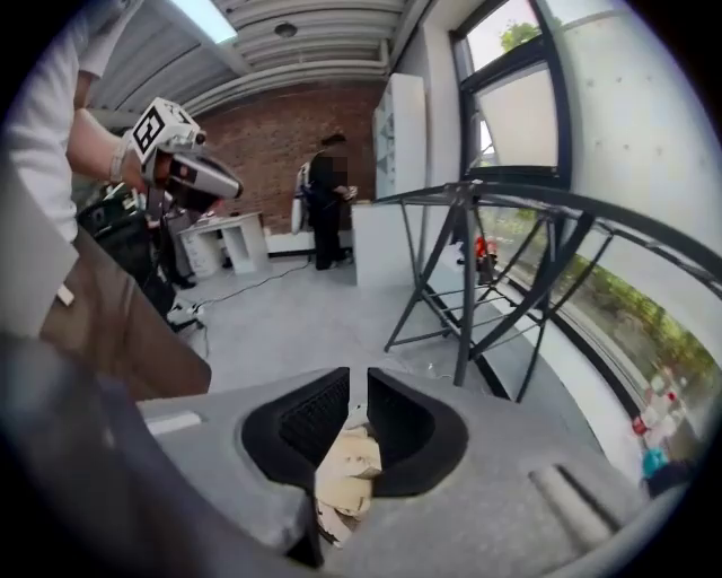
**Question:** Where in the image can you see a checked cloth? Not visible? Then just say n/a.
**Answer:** n/a

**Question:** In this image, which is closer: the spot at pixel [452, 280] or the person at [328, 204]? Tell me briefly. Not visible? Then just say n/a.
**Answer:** The spot at pixel [452, 280] is in front.

